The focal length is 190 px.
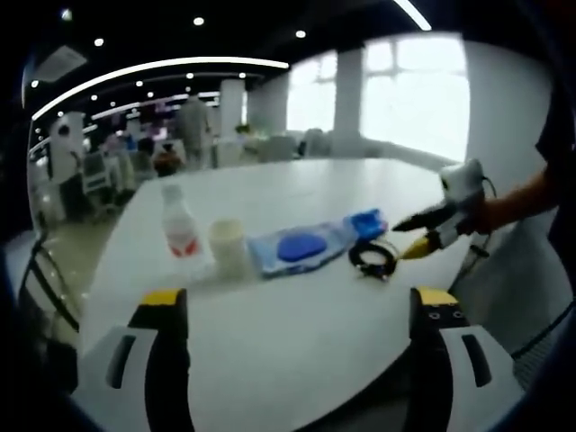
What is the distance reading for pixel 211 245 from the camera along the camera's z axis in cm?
28.7

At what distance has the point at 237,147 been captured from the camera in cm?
306.3

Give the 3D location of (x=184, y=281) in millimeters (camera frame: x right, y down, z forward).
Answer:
(-201, 127, 290)

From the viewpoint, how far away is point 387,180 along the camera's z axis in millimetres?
1003

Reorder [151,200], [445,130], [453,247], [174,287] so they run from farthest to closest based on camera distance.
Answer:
[445,130]
[151,200]
[453,247]
[174,287]

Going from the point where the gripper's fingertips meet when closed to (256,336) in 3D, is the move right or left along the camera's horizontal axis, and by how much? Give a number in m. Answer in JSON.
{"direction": "left", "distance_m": 0.051}

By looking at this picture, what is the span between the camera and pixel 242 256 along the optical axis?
32.2 centimetres

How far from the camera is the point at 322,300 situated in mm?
283

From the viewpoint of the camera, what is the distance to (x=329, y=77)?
10.005 feet

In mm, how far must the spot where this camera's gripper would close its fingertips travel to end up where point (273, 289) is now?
197

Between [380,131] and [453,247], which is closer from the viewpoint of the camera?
[453,247]

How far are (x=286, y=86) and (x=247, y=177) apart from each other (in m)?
4.47

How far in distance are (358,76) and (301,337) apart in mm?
3447

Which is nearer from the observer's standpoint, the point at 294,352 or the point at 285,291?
the point at 294,352

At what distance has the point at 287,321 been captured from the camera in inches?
9.58

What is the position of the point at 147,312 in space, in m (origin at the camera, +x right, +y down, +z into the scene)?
(-0.074, 0.050, 0.063)

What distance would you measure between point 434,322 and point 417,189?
1044 millimetres

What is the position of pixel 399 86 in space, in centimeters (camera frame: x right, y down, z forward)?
(146.4, -176.1, 198.5)

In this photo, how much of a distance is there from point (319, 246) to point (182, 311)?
342 millimetres

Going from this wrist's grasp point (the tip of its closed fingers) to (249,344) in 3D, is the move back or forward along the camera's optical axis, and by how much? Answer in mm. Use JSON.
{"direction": "forward", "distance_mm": 79}

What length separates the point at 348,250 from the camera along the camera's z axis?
410 millimetres

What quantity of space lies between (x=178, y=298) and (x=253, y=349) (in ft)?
0.57

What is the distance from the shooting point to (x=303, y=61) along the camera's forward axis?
3442 millimetres

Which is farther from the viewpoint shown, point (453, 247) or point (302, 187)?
point (302, 187)

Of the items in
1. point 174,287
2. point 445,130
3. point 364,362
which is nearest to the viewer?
point 364,362

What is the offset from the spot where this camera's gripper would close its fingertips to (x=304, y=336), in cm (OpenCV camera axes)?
(1.5, 12.0, 9.8)

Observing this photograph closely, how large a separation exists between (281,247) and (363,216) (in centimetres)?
23.5
